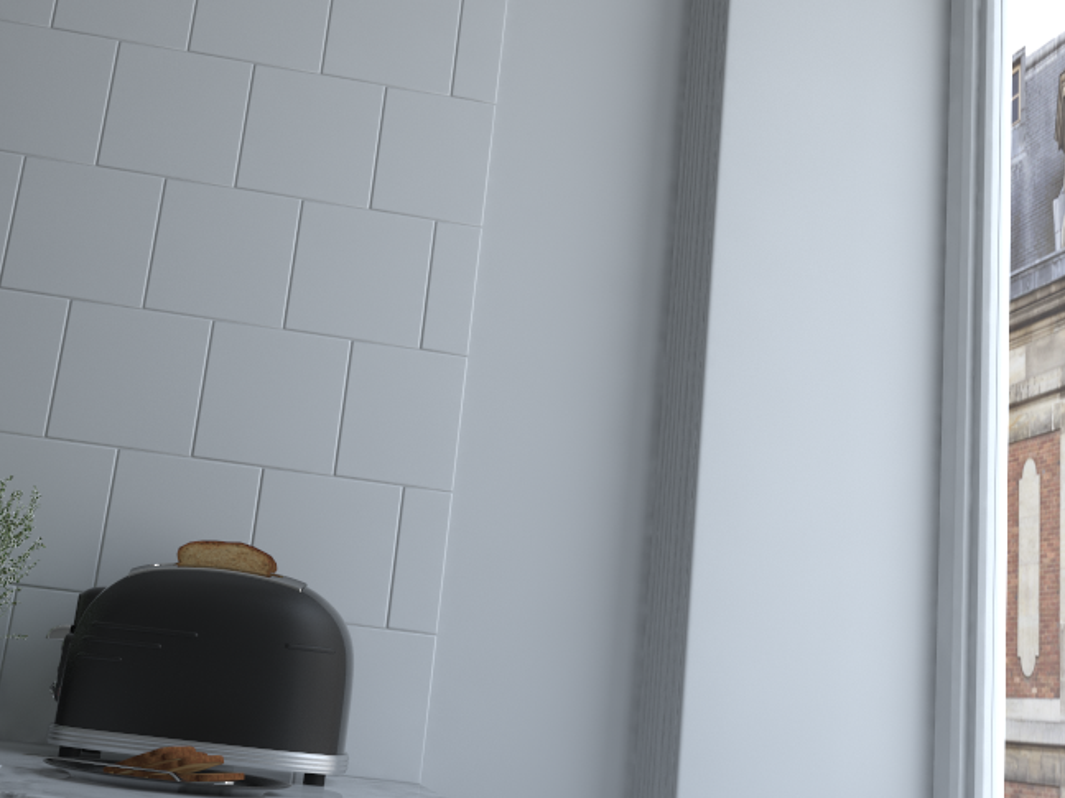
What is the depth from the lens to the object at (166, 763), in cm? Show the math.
Opposite edges: (106, 767), (242, 779)
Real size parallel to the image plane ~ 11.5 cm
Size in the image = sqrt((242 - 106)**2 + (779 - 767)**2) = 137 px
Focal length ~ 1460 px
Depth = focal length * real size / size in the image = 1460 * 11.5 / 137 = 122.6 cm
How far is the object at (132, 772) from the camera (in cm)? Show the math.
Opposite edges: (46, 764), (242, 780)
Real size parallel to the image plane ~ 16.1 cm
Size in the image = sqrt((242 - 46)**2 + (780 - 764)**2) = 197 px
Depth = focal length * real size / size in the image = 1460 * 16.1 / 197 = 119.3 cm
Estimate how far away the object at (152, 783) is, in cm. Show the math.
Opposite edges: (51, 768), (286, 790)
Real size parallel to the image plane ~ 19.9 cm
Size in the image = sqrt((286 - 51)**2 + (790 - 768)**2) = 236 px
Depth = focal length * real size / size in the image = 1460 * 19.9 / 236 = 123.1 cm
